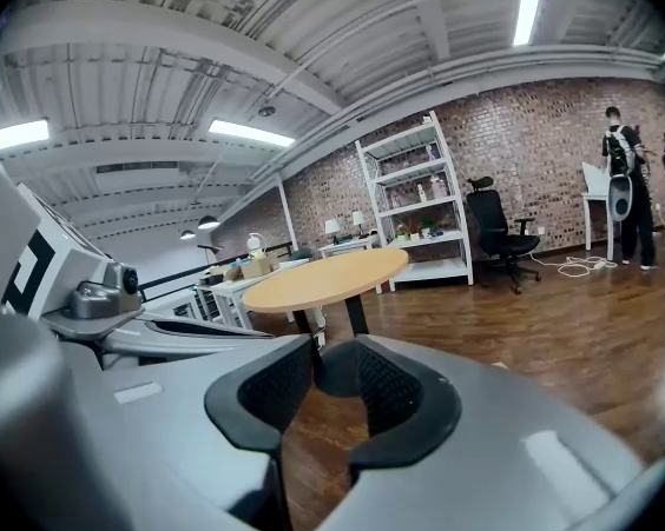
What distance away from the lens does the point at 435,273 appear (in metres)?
1.925

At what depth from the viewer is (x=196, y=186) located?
11.668 ft

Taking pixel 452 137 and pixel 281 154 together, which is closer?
pixel 452 137

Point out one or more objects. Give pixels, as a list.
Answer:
- person (640, 219)

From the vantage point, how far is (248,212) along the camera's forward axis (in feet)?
15.620

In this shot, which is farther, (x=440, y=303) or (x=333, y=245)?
(x=333, y=245)

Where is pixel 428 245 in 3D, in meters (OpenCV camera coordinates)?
(1.389, -0.276, 2.379)

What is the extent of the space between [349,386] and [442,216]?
7.570ft

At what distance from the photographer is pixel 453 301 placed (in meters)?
1.538

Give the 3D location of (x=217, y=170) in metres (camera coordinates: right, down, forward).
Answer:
(-2.407, -1.944, 3.035)

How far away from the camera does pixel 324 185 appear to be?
10.110ft

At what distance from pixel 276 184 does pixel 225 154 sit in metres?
1.356

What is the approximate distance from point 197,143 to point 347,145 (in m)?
2.478

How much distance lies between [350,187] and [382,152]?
0.835 m

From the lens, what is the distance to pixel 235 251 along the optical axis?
5.789 meters

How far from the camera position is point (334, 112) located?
1998 millimetres

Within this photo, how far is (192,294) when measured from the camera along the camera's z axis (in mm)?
1415

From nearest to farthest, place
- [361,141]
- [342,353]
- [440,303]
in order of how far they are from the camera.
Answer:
[342,353] < [440,303] < [361,141]
